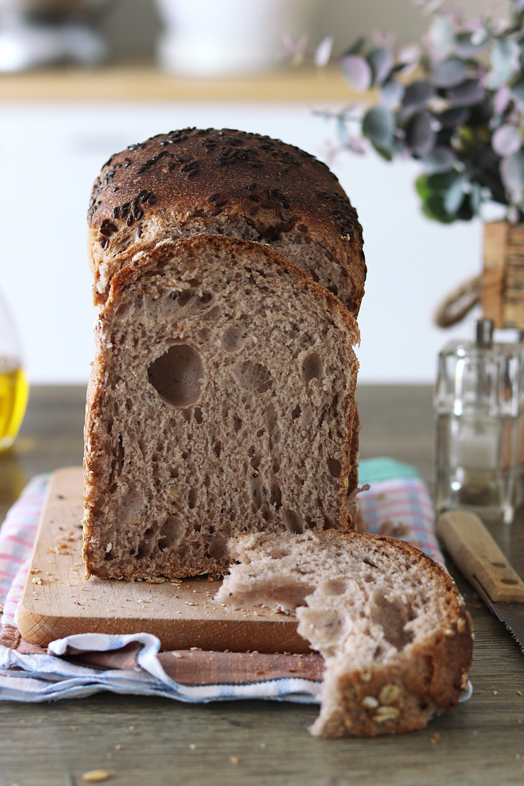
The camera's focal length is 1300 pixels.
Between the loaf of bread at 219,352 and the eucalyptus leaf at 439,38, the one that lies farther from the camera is the eucalyptus leaf.
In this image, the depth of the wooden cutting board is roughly 526 mm.
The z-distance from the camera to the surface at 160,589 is 536 mm.
